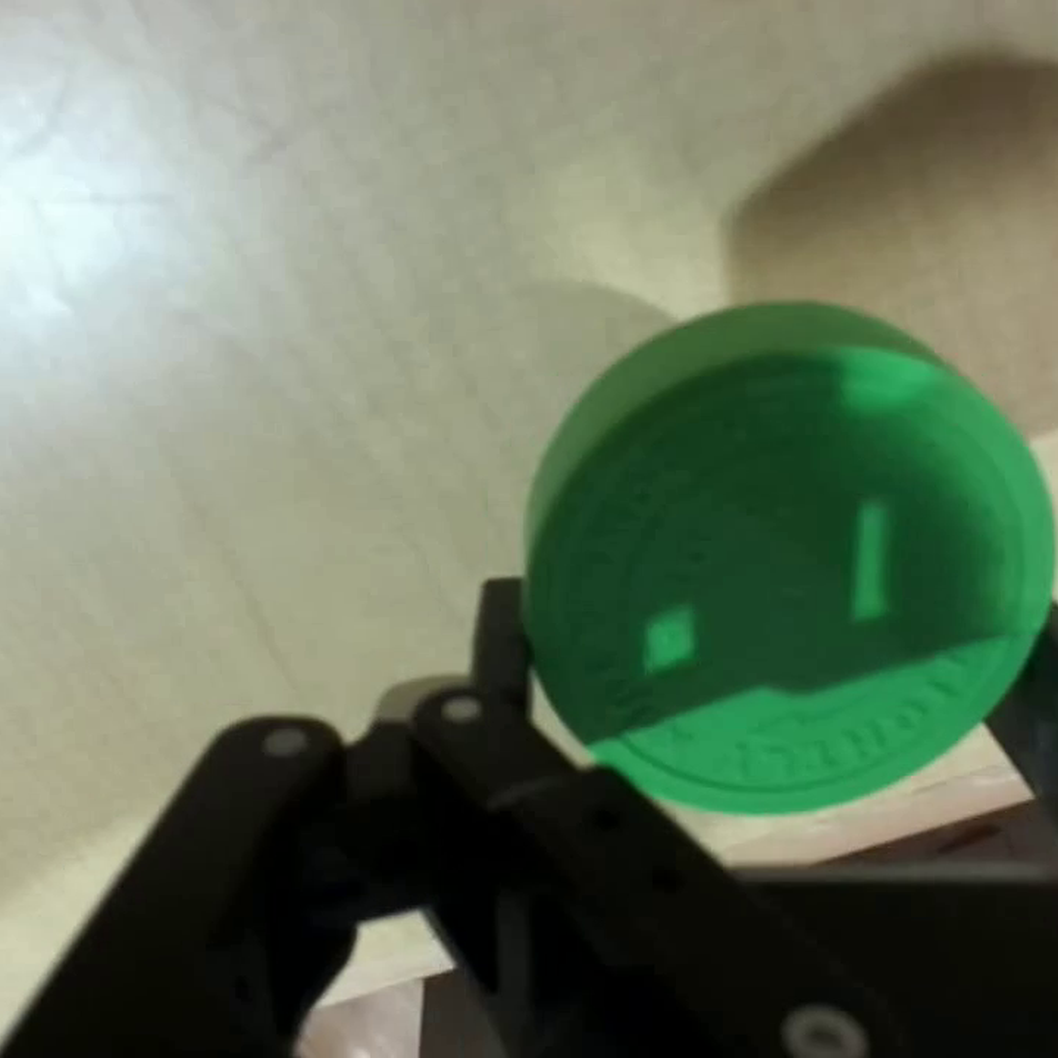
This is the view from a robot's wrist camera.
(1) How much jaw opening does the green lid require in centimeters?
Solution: 7
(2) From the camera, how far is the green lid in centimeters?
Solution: 15
